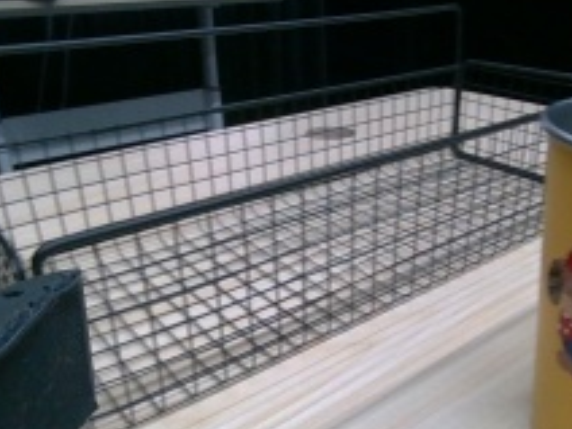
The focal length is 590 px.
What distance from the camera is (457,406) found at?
0.216 m

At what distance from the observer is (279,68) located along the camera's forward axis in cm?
264.1

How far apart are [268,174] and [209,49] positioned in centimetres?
172.5

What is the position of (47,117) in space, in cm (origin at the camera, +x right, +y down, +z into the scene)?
(-78.0, -31.6, 199.3)

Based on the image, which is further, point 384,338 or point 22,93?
point 22,93

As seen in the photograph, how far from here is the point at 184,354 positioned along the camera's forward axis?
0.824ft

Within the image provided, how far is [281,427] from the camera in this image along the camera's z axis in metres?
0.211

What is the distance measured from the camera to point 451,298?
28.8 centimetres

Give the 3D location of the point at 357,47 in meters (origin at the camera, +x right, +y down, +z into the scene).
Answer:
(0.203, -0.467, 1.664)

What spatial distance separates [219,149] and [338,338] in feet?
1.028

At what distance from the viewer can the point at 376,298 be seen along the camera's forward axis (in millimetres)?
290

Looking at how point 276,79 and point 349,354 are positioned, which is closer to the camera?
point 349,354

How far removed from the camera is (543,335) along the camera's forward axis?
17.6cm

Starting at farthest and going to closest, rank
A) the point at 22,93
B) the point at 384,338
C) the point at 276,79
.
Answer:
the point at 276,79 > the point at 22,93 > the point at 384,338

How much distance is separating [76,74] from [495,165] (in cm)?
191.1

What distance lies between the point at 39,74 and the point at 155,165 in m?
1.759

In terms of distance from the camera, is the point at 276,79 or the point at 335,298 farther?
the point at 276,79

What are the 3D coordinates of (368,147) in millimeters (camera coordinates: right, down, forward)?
(75, -60, 528)

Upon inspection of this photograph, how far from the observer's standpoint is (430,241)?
1.130 feet

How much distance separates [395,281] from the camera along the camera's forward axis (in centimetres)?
30.4

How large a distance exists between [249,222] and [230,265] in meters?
0.056

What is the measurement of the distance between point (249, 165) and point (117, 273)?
0.649 feet

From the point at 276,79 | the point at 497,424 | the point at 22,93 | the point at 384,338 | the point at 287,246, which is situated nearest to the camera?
the point at 497,424
